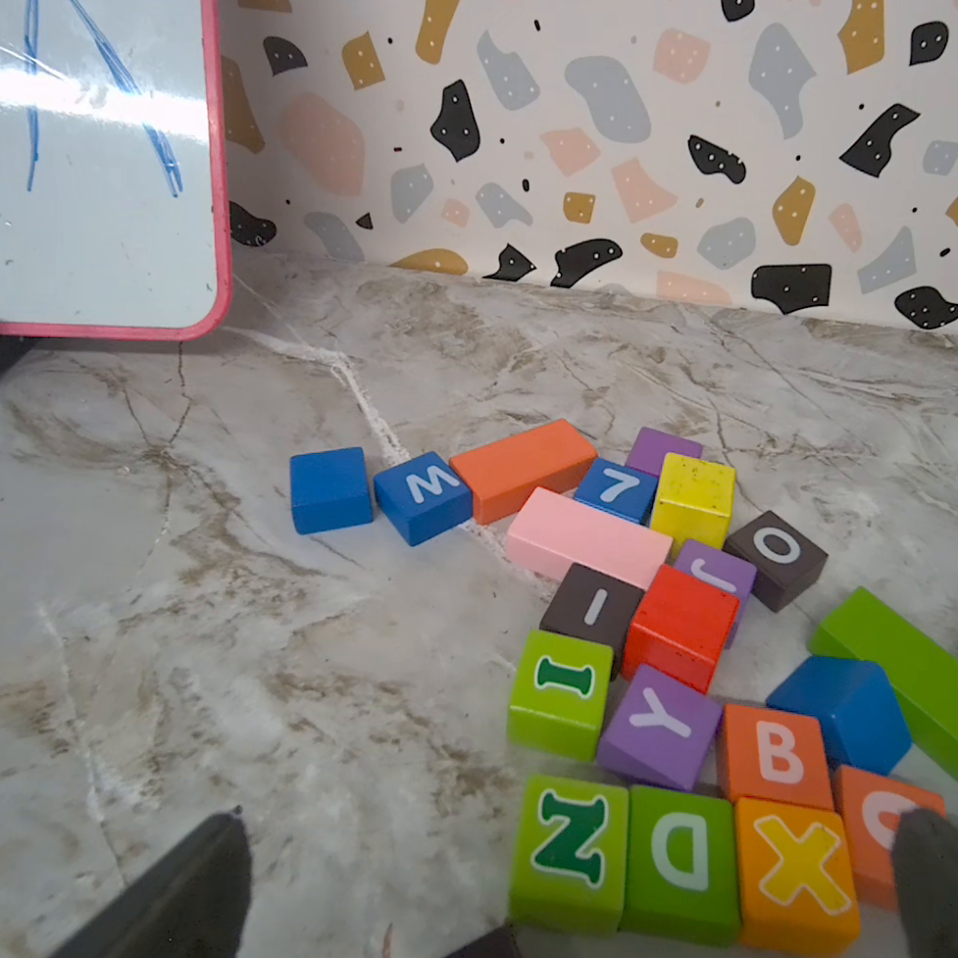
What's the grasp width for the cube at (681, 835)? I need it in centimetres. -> 2.9 centimetres.
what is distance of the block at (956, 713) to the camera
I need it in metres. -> 0.213 metres.
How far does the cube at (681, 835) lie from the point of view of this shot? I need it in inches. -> 7.0 inches.
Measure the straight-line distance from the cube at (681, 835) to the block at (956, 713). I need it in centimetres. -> 10.2 centimetres.
